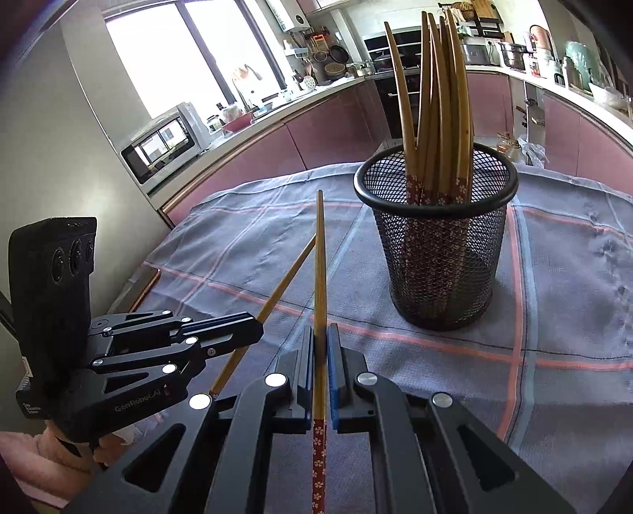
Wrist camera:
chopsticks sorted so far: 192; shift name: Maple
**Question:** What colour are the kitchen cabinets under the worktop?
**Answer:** The kitchen cabinets are pink.

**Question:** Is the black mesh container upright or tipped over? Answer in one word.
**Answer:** Upright

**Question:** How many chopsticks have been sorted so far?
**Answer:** 192 chopsticks

**Question:** What's the depth of the silver microwave seen at <164, 144> in this frame? A rough figure will do.
**Answer:** approximately 0.69 m

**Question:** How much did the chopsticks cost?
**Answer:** Can't tell from the photo.

